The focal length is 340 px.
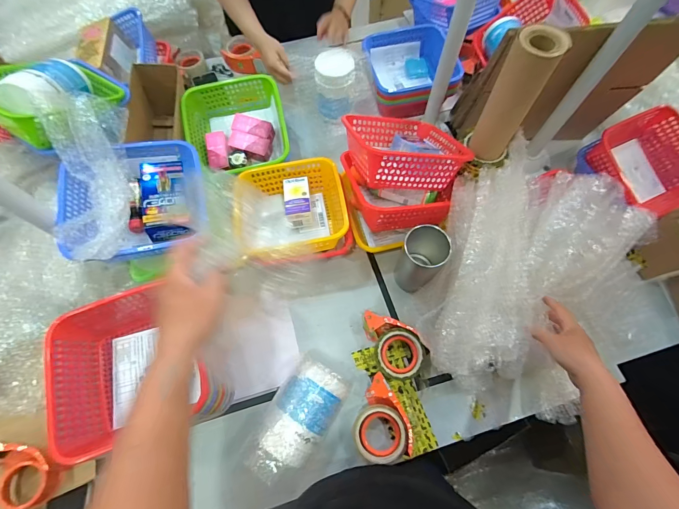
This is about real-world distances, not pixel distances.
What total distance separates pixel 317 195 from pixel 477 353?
1.573 feet

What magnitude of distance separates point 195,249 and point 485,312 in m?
0.47

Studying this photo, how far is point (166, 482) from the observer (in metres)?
0.31

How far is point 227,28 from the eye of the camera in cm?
126.1

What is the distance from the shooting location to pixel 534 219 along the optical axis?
23.78 inches

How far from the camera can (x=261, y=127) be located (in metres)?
0.81

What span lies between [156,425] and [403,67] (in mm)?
1023

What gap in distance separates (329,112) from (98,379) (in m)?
0.75

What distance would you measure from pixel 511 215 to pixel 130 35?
1.10 m

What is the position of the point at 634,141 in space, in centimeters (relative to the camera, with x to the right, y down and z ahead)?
(76.2, -29.2, 86.8)

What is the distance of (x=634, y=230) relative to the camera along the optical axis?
0.58m

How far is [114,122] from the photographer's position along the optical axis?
60.8 centimetres

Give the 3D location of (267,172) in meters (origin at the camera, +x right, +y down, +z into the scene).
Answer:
(-0.162, -0.186, 0.762)

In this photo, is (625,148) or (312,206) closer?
(312,206)

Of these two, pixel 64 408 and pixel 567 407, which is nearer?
pixel 64 408

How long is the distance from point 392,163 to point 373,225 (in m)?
0.14

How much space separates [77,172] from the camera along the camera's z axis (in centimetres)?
57.9

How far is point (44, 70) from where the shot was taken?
0.69m

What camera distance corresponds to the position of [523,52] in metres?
0.49

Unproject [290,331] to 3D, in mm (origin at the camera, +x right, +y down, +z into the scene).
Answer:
(-105, 167, 725)

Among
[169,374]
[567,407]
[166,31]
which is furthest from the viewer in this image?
[166,31]

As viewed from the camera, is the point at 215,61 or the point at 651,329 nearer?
the point at 651,329

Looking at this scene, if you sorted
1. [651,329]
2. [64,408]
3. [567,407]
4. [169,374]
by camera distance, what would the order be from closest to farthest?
[169,374] < [64,408] < [567,407] < [651,329]
